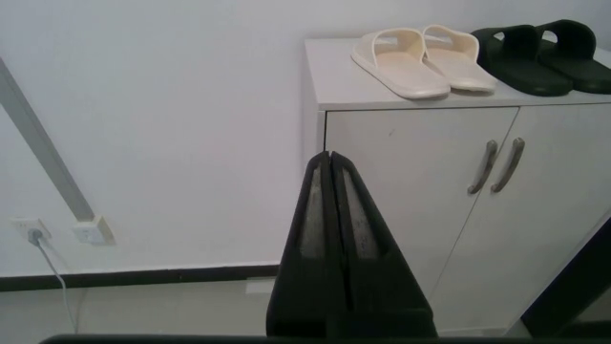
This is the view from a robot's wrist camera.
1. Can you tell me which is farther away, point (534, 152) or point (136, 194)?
point (136, 194)
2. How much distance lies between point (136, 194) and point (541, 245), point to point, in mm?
820 mm
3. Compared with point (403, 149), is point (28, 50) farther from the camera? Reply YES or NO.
YES
